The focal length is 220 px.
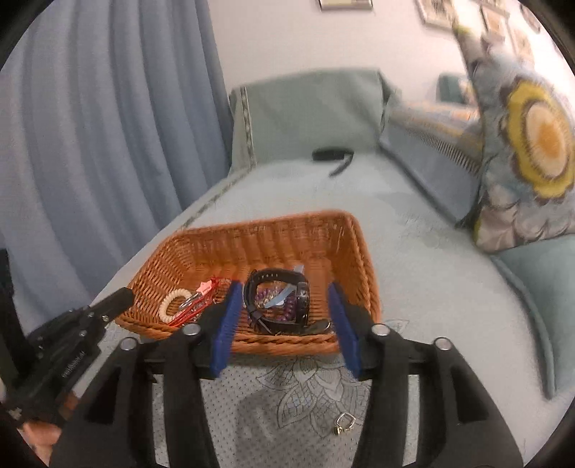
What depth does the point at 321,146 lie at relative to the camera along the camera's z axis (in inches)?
38.04

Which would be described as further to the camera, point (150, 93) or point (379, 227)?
point (150, 93)

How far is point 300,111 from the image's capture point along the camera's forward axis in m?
0.94

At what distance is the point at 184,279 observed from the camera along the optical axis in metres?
0.31

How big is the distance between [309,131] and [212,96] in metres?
0.56

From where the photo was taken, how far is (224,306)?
9.7 centimetres

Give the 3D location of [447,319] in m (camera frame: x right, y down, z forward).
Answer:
(0.181, 0.095, 0.186)

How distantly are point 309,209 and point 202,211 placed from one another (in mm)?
317

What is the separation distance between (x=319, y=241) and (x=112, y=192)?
0.62 metres

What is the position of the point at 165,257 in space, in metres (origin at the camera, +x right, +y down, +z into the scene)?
(-0.186, 0.037, 0.302)

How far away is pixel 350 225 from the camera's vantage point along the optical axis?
25.2cm

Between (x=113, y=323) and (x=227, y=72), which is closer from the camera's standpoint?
(x=113, y=323)

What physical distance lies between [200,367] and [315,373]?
0.494 ft

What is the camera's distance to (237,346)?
149 mm

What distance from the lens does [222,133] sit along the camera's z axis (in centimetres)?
108.7

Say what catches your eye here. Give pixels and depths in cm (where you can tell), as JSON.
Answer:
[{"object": "black watch", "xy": [276, 299], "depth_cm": 21.8}, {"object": "cream bead bracelet", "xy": [170, 304]}, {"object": "small metal ring", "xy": [343, 423]}, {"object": "floral cushion", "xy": [532, 144]}, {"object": "orange wicker basket", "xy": [272, 234], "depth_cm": 30.4}, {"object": "black strap", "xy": [332, 155], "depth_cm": 88.8}]

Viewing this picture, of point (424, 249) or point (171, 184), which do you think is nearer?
point (424, 249)

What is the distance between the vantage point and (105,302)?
0.13 meters
